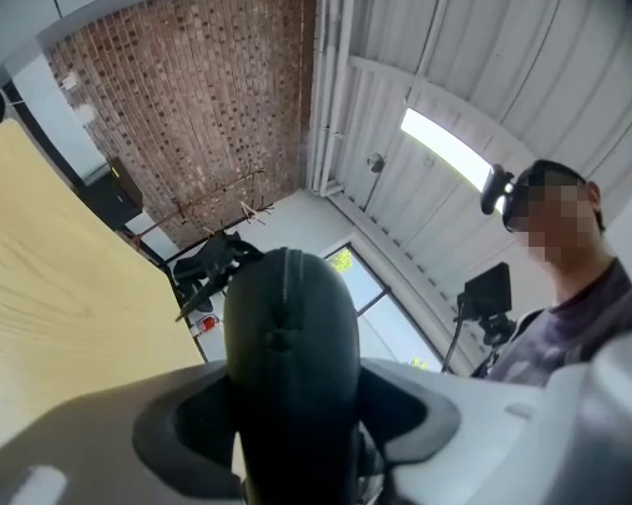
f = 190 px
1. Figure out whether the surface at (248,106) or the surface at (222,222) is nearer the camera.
the surface at (248,106)
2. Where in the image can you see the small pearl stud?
No small pearl stud in view, so I can't say.
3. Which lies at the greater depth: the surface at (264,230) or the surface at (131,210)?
the surface at (264,230)
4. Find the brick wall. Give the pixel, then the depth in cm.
(203,99), 120cm
